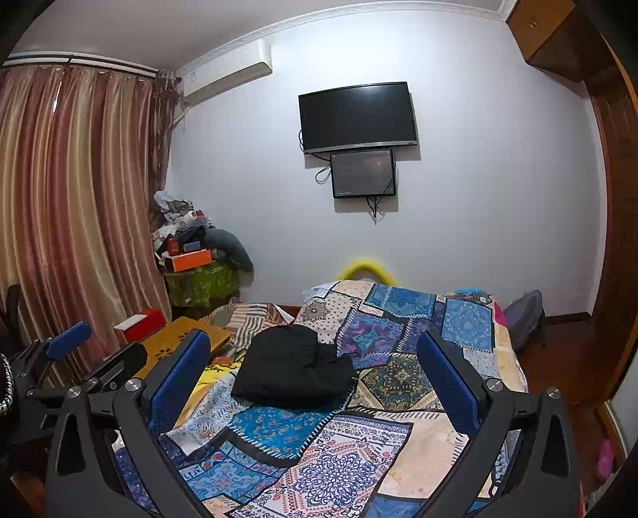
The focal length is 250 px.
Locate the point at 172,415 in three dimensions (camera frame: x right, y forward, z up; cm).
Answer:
(-5.3, 7.0, -5.8)

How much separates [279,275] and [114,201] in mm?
1382

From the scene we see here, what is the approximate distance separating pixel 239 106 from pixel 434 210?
5.258ft

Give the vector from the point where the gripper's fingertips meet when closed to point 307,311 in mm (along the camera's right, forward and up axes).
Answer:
(-13, 684, -123)

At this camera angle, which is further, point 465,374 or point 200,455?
point 200,455

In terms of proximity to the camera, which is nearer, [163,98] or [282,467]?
[282,467]

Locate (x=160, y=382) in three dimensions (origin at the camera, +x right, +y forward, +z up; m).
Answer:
(-0.055, 0.069, -0.043)

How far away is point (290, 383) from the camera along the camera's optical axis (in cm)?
49.7

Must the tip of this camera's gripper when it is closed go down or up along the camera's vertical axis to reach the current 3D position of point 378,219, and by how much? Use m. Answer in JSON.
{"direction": "up", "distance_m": 0.314}

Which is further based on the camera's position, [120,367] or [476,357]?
[476,357]

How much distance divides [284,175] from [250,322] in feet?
3.31

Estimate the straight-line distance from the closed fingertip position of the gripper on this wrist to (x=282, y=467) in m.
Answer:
0.38

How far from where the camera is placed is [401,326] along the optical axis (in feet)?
2.41

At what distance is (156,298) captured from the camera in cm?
155.4

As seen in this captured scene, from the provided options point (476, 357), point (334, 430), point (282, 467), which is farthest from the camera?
point (476, 357)

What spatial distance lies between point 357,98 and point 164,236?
5.512 ft

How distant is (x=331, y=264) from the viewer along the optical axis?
5.486ft

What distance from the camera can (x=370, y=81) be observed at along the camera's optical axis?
4.082ft

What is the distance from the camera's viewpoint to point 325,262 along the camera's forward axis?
5.519 feet

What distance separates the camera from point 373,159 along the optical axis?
4.369 feet

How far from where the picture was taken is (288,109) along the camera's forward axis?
1.46m

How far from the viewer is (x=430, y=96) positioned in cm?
115.2

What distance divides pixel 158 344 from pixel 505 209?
6.577ft

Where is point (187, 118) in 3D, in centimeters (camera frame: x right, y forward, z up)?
(-111.2, 172.4, 130.4)

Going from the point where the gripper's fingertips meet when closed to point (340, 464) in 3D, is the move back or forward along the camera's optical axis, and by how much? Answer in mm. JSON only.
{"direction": "forward", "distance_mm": 168}

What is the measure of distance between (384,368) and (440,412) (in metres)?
0.18

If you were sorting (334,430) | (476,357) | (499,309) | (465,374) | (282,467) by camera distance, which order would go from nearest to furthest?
(465,374)
(282,467)
(334,430)
(476,357)
(499,309)
